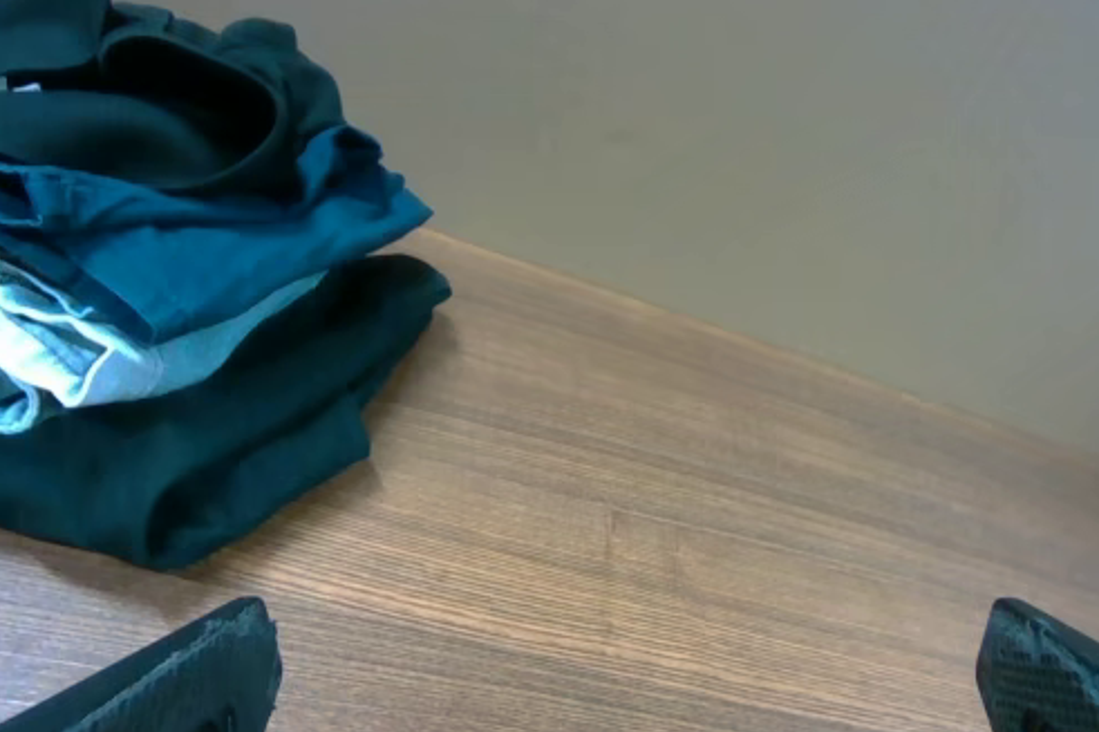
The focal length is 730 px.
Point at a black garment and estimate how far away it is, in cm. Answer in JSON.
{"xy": [137, 480], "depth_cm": 24.4}
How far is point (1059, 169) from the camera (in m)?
0.577
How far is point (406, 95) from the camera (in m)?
0.542
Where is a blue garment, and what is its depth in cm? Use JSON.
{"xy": [168, 260], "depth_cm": 26.0}
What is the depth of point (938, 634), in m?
0.404
